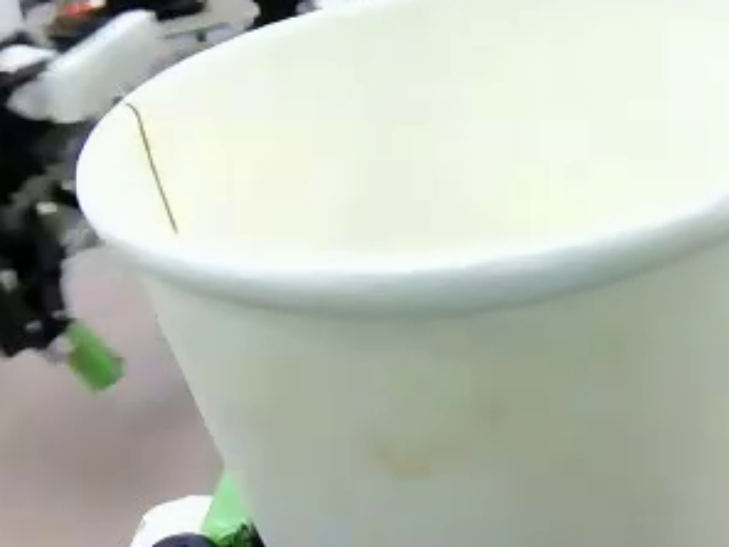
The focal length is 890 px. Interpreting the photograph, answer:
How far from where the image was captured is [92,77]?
380 mm

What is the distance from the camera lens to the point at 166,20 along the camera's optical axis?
6.492 ft

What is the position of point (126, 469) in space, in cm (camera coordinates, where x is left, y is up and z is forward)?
(14.8, -12.2, 53.8)

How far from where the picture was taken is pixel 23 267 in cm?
43.8

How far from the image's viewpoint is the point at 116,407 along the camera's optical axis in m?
0.601

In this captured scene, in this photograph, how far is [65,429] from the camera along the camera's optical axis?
585mm

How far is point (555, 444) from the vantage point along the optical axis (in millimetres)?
82

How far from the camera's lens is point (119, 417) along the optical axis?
0.590 m

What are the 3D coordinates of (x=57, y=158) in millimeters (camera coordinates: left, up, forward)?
(160, 56, 446)

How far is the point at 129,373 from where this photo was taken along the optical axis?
0.639 metres

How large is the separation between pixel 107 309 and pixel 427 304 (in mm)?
699

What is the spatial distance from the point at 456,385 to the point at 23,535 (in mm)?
484

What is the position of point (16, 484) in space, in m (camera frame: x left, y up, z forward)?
(0.223, -0.137, 0.536)

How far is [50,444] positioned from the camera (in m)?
0.571
